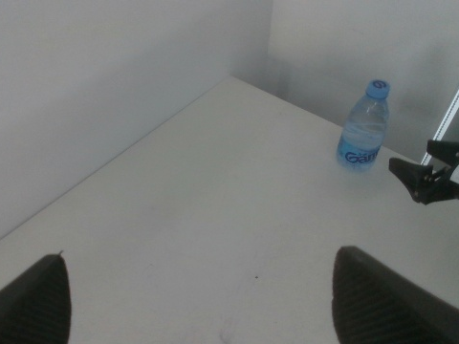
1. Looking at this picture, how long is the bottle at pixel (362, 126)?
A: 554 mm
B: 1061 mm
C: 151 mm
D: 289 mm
C: 151 mm
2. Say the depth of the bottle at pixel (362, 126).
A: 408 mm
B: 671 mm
B: 671 mm
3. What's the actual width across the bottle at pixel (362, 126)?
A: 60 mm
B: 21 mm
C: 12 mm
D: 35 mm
A: 60 mm
